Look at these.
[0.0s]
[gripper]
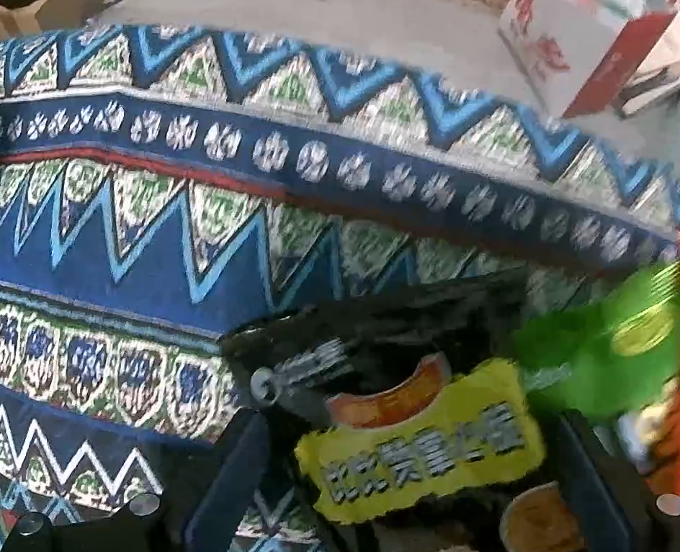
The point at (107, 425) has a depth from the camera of 12 cm.
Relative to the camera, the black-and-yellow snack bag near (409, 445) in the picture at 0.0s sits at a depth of 10 cm.
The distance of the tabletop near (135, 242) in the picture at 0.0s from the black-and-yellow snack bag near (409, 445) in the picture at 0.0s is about 10 cm.
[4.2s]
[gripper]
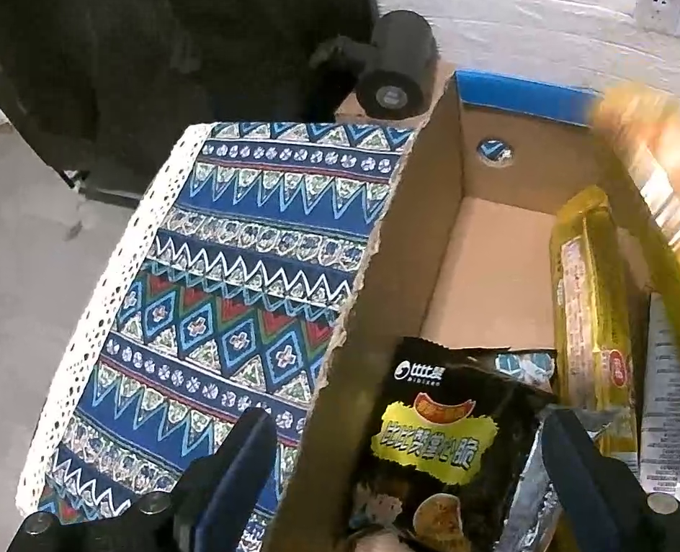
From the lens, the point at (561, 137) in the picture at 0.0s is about 14 cm away.
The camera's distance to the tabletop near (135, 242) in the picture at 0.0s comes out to 13 cm.
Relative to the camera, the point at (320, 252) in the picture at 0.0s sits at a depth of 14 cm.
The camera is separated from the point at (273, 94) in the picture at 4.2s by 61 cm.
